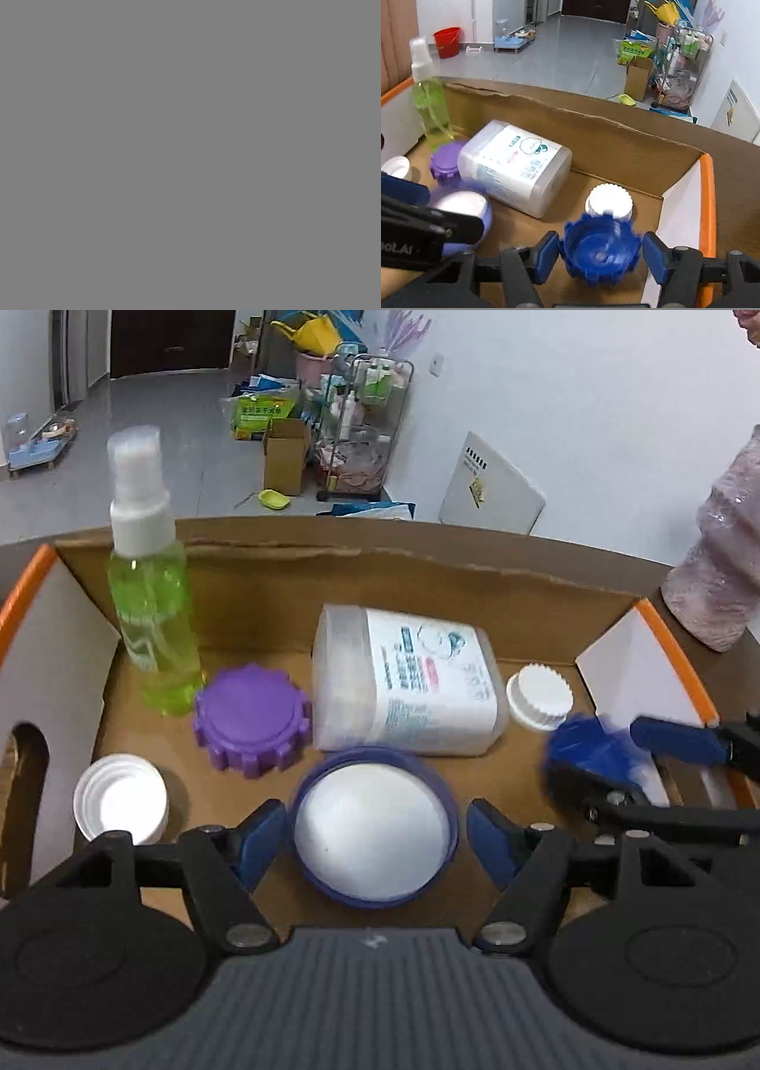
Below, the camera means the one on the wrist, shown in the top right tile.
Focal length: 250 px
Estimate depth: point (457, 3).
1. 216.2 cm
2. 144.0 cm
1. 216.2 cm
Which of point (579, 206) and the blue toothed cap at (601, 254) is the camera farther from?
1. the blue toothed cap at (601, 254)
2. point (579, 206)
2. point (579, 206)
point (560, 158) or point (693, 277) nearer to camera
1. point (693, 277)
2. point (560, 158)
1. point (693, 277)
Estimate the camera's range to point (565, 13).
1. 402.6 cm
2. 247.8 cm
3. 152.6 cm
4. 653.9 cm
1. 402.6 cm
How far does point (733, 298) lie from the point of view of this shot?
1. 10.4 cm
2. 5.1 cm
2. 5.1 cm
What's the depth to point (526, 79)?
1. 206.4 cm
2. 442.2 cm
1. 206.4 cm
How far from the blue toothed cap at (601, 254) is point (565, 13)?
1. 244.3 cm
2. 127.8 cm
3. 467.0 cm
3. 467.0 cm
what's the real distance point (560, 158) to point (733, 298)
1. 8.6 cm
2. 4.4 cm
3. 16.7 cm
3. 16.7 cm
